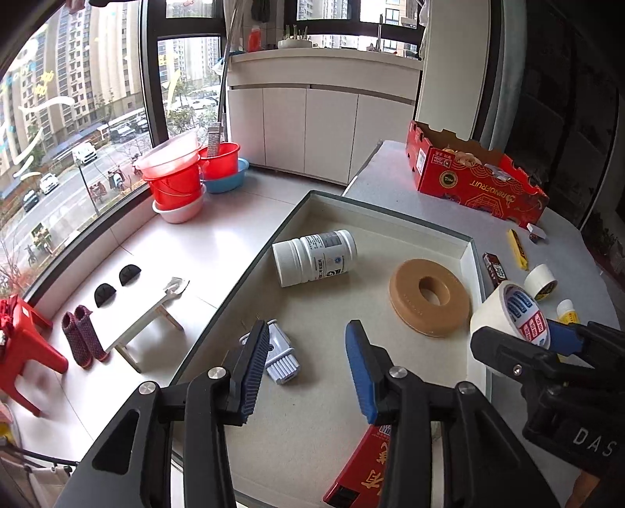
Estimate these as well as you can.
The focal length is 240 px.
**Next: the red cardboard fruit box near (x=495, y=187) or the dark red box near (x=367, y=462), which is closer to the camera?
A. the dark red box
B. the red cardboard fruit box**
A

